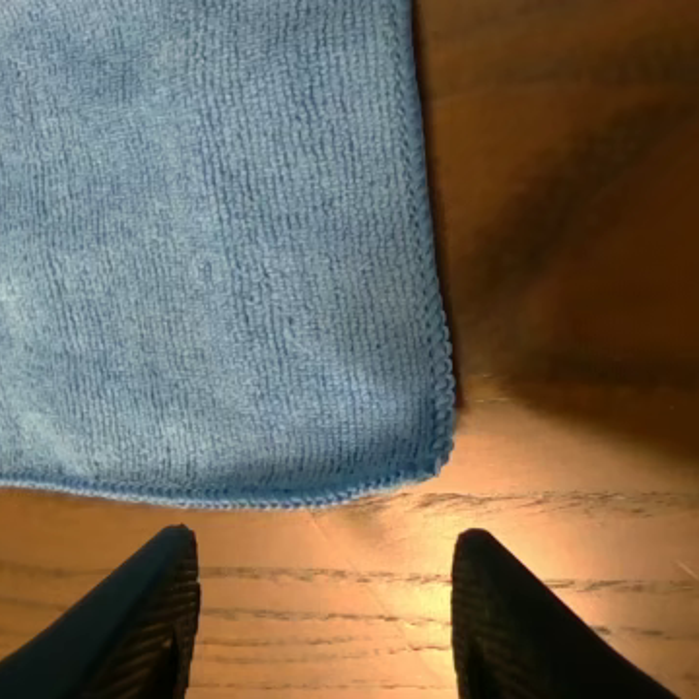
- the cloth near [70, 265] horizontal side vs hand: left
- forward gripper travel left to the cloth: 7.5 cm
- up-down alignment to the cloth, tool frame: up by 2.6 cm
